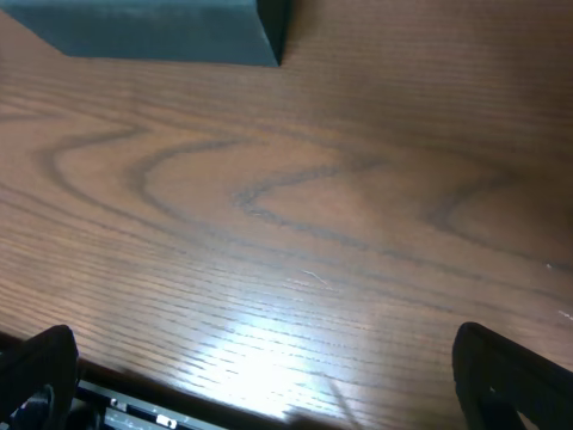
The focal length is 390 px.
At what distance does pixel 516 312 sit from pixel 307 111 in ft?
0.651

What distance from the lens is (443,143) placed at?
27.9 centimetres

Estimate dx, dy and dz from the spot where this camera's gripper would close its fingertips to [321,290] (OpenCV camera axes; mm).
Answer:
(32, 20, 189)

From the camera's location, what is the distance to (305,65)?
301 mm

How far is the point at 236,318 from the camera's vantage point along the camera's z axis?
0.292 m

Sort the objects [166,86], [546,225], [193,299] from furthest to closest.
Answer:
[166,86] → [193,299] → [546,225]

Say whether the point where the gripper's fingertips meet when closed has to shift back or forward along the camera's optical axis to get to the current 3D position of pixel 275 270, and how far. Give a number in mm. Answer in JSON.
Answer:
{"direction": "forward", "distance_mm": 196}

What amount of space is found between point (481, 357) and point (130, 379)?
29.1cm

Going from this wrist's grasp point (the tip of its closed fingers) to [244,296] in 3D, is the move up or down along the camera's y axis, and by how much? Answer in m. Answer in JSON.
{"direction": "down", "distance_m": 0.028}

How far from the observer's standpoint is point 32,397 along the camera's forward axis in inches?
3.00

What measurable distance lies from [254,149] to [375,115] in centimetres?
9.3

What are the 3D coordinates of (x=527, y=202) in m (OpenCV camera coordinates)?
(0.159, -0.008, 0.266)

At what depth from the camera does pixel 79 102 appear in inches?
13.17

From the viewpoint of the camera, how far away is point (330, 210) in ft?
0.944

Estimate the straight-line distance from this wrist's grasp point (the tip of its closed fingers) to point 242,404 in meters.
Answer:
0.220

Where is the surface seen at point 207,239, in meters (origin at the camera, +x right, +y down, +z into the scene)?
(-0.063, 0.019, 0.302)

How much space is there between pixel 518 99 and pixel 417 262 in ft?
0.427

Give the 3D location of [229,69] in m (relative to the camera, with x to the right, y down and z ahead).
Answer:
(-0.046, -0.118, 0.312)

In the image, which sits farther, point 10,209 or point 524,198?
point 10,209

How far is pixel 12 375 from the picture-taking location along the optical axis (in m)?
0.069

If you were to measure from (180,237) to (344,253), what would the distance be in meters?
0.129

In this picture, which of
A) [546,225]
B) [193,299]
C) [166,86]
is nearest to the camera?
[546,225]

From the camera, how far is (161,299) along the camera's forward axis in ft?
0.998

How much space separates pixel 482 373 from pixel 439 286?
0.194 m

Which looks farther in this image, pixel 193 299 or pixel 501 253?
pixel 193 299

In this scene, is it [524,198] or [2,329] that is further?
[2,329]

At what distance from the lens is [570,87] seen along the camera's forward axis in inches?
10.57
